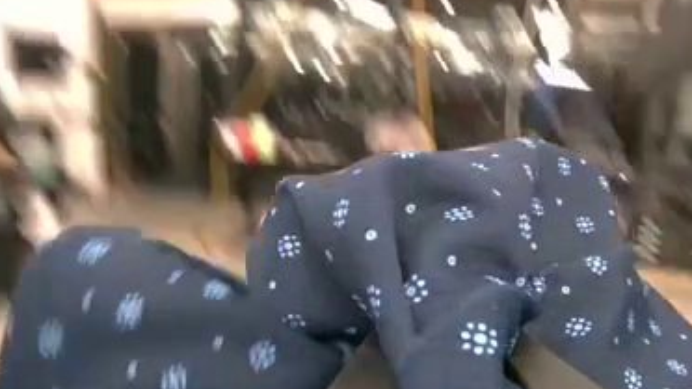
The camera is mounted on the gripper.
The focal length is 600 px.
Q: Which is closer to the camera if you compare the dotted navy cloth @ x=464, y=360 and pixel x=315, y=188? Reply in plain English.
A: From the camera's viewpoint, the closer of the dotted navy cloth @ x=464, y=360 and pixel x=315, y=188 is the dotted navy cloth @ x=464, y=360.
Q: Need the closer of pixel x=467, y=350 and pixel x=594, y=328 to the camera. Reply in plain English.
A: From the camera's viewpoint, the closer of pixel x=467, y=350 and pixel x=594, y=328 is pixel x=467, y=350.
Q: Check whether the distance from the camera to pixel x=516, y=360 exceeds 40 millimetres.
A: yes
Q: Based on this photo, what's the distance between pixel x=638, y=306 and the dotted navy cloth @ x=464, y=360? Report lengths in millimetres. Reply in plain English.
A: From pixel x=638, y=306 to the dotted navy cloth @ x=464, y=360 it is 50 millimetres.
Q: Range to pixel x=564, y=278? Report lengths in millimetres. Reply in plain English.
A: The depth at pixel x=564, y=278 is 100 millimetres.
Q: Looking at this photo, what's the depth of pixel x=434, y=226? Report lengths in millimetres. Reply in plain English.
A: From the lens, pixel x=434, y=226 is about 101 millimetres away.
